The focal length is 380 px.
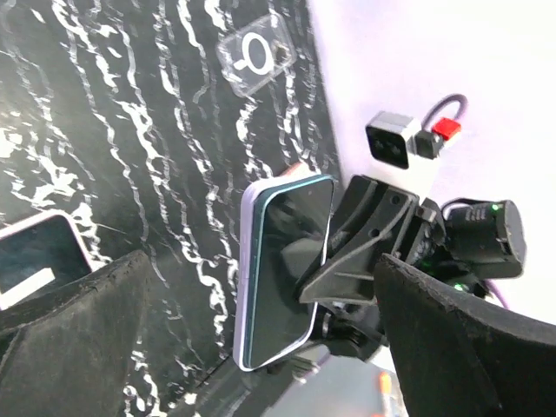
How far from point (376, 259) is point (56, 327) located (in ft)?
0.89

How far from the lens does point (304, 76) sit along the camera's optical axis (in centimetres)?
63.1

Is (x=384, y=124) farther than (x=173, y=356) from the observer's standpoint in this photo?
No

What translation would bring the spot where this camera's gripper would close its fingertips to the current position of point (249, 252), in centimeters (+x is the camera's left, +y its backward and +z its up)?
(1.1, -9.2, -0.9)

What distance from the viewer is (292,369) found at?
1.966 ft

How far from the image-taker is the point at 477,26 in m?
0.55

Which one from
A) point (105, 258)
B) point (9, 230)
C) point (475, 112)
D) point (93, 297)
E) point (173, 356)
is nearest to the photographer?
point (93, 297)

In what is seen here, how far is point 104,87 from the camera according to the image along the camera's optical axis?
35.6cm

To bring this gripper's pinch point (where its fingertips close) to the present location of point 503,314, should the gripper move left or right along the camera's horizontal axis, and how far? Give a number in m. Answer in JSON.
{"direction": "right", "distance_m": 0.058}

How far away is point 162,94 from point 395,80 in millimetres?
415

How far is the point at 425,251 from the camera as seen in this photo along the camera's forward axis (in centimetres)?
35.8

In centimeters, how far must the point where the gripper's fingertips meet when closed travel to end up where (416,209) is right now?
20.9

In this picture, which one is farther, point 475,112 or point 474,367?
point 475,112

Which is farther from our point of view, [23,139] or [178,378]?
[178,378]

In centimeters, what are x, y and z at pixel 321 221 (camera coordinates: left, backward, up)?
(-3.2, -27.9, -1.0)

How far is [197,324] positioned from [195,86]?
0.931 feet

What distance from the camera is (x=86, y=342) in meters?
0.09

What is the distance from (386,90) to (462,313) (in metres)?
0.64

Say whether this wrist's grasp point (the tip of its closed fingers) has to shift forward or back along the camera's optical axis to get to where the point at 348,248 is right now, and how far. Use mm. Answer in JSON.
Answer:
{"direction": "forward", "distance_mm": 155}

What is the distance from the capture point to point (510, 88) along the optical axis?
559mm

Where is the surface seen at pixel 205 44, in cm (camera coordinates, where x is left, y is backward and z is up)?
(8.9, -45.8, 20.1)

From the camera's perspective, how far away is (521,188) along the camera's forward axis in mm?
606

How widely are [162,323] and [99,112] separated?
0.23 m

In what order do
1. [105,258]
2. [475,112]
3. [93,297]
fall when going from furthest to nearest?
[475,112]
[105,258]
[93,297]

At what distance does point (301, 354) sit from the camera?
24.30 inches

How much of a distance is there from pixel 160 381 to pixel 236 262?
6.64 inches

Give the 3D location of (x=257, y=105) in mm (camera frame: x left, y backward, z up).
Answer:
(29, -537, 146)
